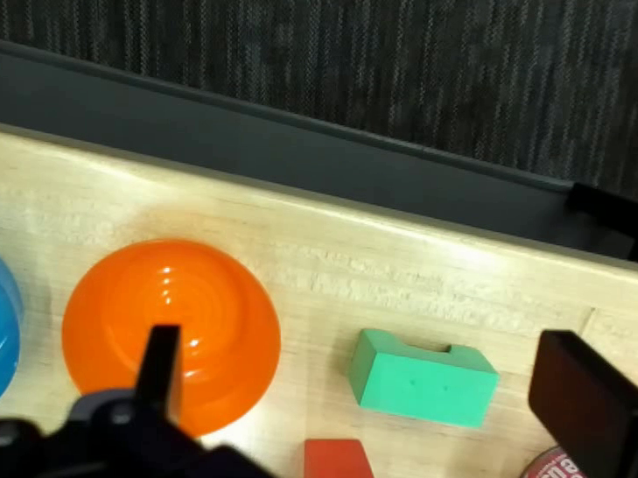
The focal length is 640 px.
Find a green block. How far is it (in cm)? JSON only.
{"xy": [421, 383], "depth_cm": 36.9}
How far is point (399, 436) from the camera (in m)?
0.423
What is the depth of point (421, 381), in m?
0.369
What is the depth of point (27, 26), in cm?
134.8
